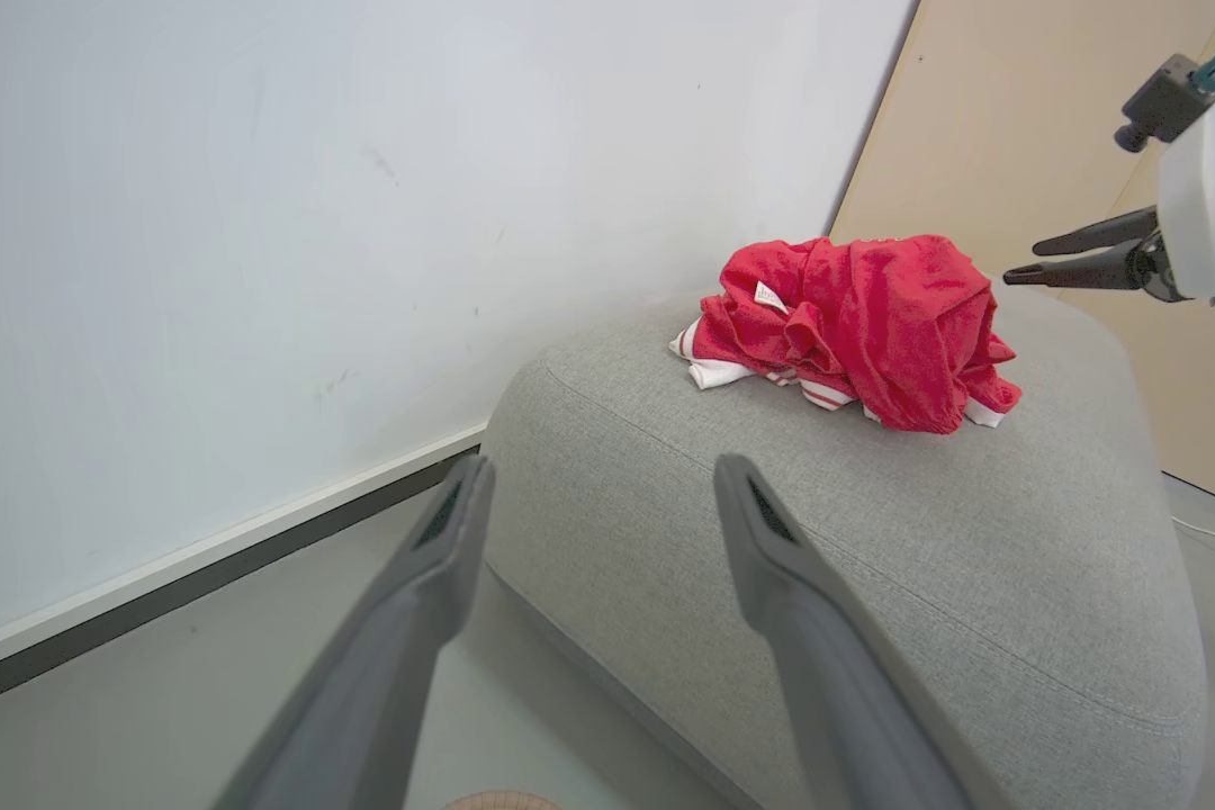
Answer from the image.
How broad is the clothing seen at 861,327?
13.2 cm.

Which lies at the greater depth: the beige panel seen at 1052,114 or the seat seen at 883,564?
The beige panel.

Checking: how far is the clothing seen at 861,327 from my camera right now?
39.1 cm.

